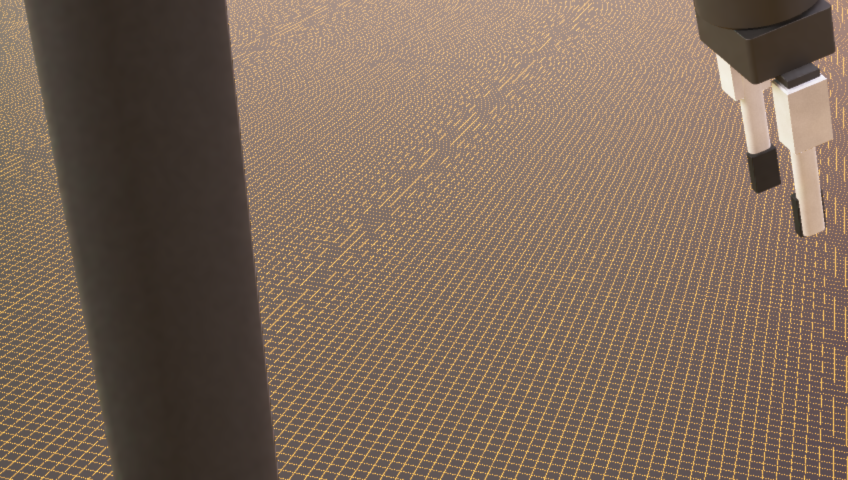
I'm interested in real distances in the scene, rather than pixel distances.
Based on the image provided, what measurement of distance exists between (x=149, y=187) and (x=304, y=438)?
722 millimetres

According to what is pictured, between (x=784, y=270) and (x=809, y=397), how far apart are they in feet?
1.031

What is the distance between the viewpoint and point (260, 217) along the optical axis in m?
1.549

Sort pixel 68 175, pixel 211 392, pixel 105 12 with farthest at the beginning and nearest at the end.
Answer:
pixel 211 392 → pixel 68 175 → pixel 105 12

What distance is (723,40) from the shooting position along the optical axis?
0.729m

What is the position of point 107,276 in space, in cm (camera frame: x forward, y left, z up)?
(39.5, 10.2, -1.2)

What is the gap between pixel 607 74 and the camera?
2.295 meters

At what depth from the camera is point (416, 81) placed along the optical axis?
2185mm

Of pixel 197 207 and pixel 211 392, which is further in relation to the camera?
pixel 211 392

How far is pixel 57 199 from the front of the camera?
157.3cm

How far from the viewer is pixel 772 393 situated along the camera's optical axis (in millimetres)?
1189

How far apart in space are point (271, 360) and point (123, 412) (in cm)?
78.4

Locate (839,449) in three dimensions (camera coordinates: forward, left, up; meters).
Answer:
(1.099, -0.371, -0.187)

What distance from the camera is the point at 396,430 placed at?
1.094 m

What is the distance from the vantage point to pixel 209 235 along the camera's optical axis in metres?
0.394

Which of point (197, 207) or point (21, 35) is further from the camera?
point (21, 35)

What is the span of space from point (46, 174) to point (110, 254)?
4.379 ft

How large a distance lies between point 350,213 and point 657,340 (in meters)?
0.469

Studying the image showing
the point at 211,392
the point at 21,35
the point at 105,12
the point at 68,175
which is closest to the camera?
the point at 105,12

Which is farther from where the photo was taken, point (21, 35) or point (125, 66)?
point (21, 35)

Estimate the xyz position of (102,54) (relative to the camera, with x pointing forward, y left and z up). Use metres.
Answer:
(0.358, 0.093, 0.054)

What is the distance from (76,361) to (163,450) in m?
0.798

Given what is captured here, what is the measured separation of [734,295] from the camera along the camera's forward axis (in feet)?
4.585
